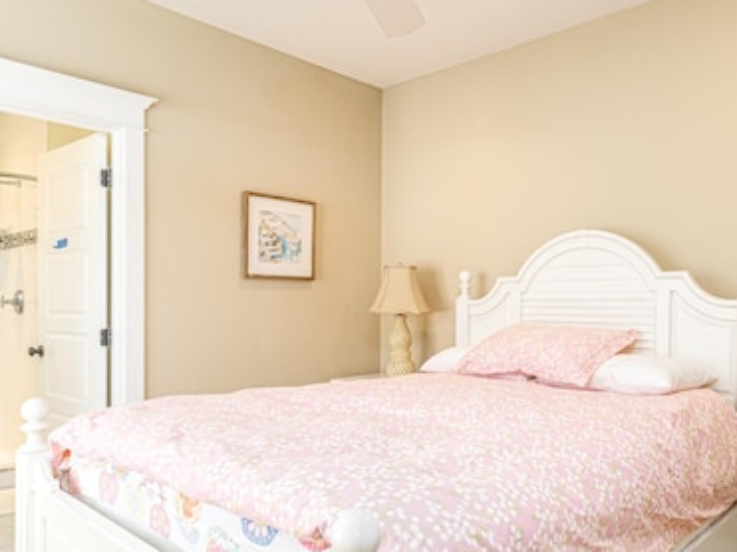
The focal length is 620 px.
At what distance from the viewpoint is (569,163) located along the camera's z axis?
10.6ft

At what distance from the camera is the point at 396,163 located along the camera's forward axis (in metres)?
4.20

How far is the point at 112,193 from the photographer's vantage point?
321 cm

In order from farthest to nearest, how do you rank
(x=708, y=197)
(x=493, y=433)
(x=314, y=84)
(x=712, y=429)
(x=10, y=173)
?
(x=10, y=173) → (x=314, y=84) → (x=708, y=197) → (x=712, y=429) → (x=493, y=433)

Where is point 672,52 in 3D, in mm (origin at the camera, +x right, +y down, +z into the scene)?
(1440, -1056, 2828)

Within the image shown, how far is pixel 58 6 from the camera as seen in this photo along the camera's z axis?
2.98 metres

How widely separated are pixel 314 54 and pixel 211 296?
153cm

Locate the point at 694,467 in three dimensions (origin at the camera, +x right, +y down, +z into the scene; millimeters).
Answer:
(1019, 600, 1787)

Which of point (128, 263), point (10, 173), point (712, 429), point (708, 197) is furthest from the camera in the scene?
point (10, 173)

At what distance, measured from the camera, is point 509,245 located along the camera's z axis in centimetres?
350

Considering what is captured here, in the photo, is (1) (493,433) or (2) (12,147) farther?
(2) (12,147)

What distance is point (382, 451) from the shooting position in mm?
1445

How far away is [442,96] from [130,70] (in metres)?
1.74

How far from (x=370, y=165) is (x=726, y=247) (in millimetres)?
2328

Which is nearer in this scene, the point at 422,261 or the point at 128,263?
the point at 128,263

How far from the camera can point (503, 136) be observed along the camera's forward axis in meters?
3.54

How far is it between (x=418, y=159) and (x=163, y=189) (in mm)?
1571

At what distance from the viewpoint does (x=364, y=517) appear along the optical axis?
0.85 metres

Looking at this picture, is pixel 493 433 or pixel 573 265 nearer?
pixel 493 433

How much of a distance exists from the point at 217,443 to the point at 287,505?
42 cm

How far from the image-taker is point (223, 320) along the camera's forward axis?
3.45m

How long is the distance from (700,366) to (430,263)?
6.08 feet

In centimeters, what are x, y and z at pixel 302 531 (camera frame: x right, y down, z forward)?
(-11, 45, 108)
